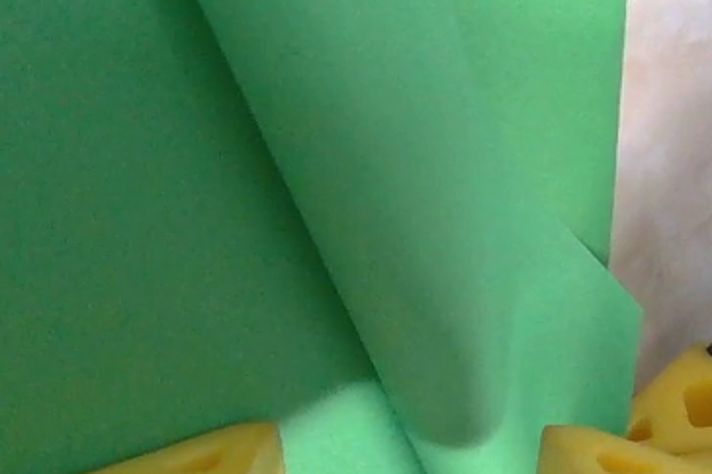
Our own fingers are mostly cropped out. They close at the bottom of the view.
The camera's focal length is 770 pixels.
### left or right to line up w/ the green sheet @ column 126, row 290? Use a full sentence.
From the hand's current position, the green sheet @ column 126, row 290 is to the left.

